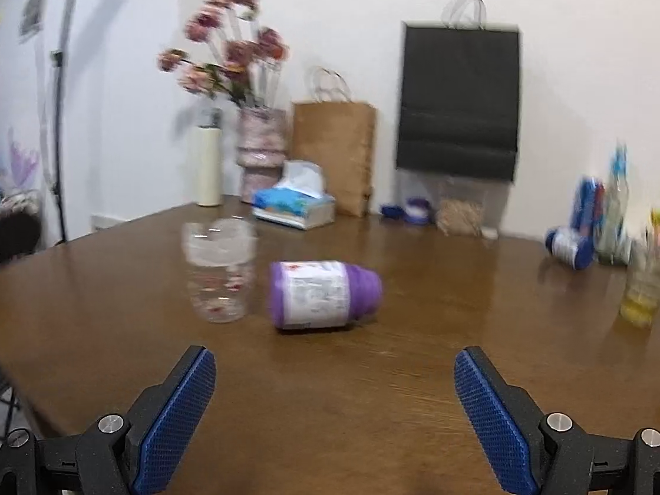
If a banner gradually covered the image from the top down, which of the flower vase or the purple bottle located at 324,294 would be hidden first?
The flower vase.
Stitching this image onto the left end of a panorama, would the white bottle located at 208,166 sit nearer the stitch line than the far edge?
No.
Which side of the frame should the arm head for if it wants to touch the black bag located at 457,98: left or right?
Right.
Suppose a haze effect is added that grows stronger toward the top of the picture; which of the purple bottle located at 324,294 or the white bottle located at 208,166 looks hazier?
The white bottle.
